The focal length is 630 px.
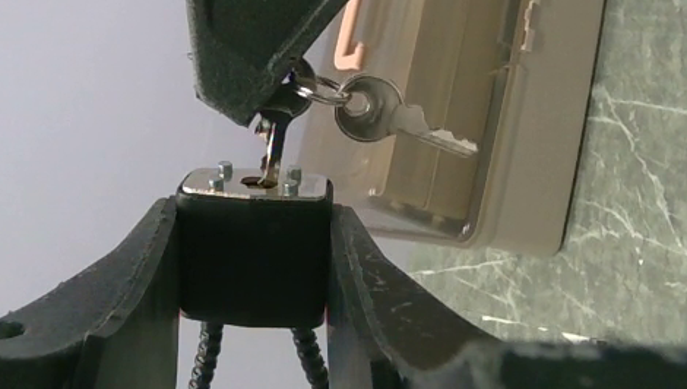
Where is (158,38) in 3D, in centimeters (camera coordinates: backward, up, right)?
(-70.1, 17.9, -21.4)

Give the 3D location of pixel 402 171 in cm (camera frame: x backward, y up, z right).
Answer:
(-54.4, 2.0, 4.9)

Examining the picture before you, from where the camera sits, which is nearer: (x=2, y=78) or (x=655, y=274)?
(x=655, y=274)

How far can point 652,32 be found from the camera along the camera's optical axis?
581 mm

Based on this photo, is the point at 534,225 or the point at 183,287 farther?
the point at 534,225

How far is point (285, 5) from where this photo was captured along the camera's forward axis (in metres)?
0.117

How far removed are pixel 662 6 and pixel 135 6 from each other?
0.538 meters

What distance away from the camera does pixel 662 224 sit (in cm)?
52.9

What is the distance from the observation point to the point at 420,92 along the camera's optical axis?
554mm

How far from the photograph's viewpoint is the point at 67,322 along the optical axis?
77 millimetres

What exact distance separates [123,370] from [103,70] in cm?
66.3

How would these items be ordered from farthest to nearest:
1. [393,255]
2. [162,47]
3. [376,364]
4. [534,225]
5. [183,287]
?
[393,255] > [162,47] > [534,225] > [183,287] > [376,364]

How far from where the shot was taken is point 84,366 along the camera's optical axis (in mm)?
62

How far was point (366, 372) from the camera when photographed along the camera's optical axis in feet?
0.231

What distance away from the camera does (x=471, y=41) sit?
0.574 metres

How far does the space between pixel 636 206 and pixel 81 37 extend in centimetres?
57.6

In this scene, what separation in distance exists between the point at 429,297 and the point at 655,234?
0.503 metres

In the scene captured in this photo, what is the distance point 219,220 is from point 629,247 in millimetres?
499

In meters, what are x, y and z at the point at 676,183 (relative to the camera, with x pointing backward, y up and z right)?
(-0.527, 0.010, 0.264)

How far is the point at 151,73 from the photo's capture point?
69.7cm

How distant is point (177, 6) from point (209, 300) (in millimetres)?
644

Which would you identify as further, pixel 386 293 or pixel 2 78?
pixel 2 78

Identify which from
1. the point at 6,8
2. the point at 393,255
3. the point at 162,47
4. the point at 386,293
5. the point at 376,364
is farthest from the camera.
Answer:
the point at 393,255
